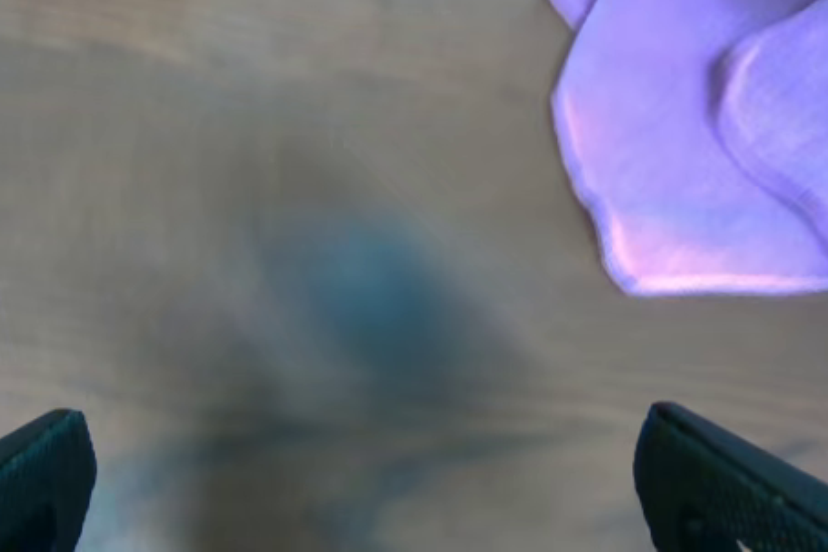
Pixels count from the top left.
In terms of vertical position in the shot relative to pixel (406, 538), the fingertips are further up.
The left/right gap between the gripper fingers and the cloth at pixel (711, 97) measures 22.4 cm to the right.
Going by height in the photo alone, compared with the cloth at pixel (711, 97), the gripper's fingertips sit lower.
